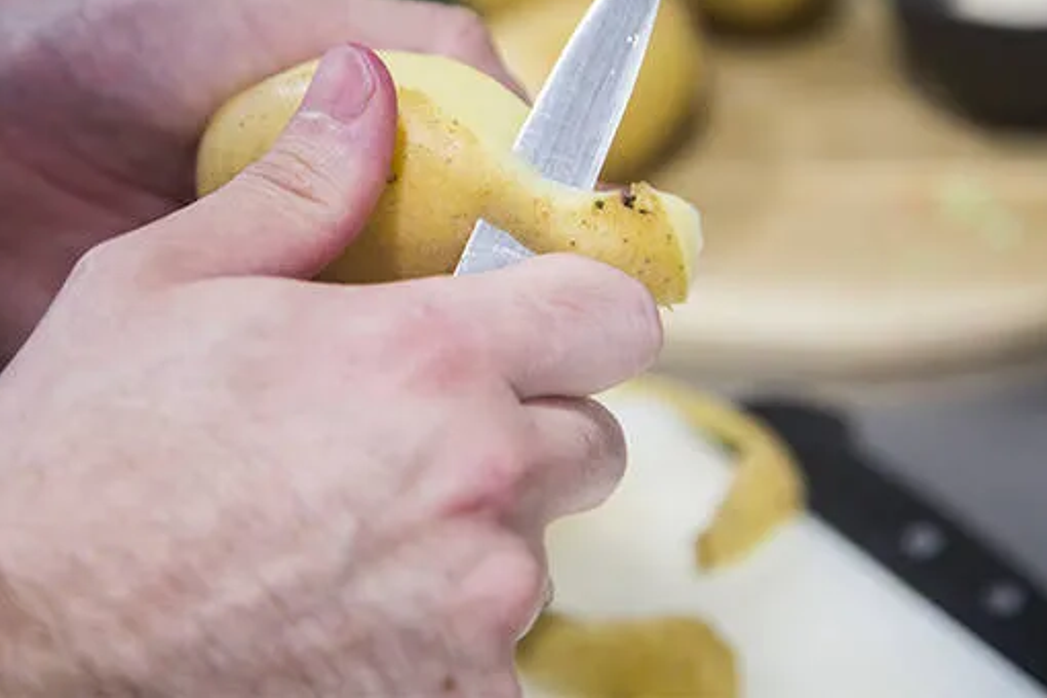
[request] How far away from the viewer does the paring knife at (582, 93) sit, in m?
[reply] About 0.53 m.
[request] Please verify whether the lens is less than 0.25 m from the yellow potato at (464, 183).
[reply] No.
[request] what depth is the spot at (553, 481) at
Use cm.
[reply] About 51 cm.
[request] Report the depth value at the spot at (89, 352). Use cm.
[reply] About 49 cm.
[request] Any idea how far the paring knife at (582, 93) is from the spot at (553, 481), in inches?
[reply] About 3 in.
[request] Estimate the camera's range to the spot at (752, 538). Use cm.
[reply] About 78 cm.
